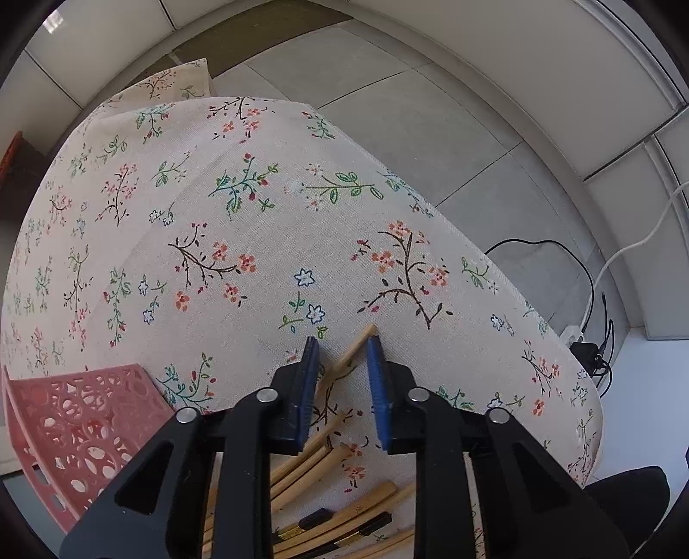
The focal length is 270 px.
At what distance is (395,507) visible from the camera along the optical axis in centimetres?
10.4

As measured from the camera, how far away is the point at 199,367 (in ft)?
0.372

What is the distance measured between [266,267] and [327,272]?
1.13 inches

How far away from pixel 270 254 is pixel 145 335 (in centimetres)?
8.7

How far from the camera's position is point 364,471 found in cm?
10.7

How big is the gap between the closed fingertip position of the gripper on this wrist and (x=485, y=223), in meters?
0.379

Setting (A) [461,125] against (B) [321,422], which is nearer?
(B) [321,422]

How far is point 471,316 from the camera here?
11.7 cm

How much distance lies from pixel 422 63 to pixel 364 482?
0.727 m

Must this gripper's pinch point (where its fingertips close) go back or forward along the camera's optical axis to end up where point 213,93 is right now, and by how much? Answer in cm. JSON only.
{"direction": "forward", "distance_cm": 9.1}

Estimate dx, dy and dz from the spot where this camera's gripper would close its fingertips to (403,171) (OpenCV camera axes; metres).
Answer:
(0.097, -0.217, 0.274)

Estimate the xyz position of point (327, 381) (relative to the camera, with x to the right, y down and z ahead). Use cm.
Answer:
(-0.8, 4.5, 11.4)

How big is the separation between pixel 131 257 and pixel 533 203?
1.918ft

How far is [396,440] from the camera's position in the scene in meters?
0.063

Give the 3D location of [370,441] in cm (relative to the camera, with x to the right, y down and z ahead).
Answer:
(1.3, 7.6, 11.0)

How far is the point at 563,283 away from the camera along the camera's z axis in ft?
1.259

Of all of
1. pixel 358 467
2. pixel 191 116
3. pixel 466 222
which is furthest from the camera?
pixel 466 222

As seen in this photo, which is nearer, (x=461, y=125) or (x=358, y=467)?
(x=358, y=467)

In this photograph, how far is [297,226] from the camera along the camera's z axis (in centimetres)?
12.2

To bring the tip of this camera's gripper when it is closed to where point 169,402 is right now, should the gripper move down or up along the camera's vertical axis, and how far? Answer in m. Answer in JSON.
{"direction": "down", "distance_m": 0.031}

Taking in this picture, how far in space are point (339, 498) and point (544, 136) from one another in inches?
24.32

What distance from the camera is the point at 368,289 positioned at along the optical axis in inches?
4.68

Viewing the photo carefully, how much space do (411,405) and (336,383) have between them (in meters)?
0.049

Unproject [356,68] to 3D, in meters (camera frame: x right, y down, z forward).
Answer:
(0.026, -0.464, 0.440)

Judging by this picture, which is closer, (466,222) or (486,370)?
(486,370)

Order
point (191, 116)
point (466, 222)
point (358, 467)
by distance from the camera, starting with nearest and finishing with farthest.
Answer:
point (358, 467) < point (191, 116) < point (466, 222)

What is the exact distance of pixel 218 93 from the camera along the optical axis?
429 mm
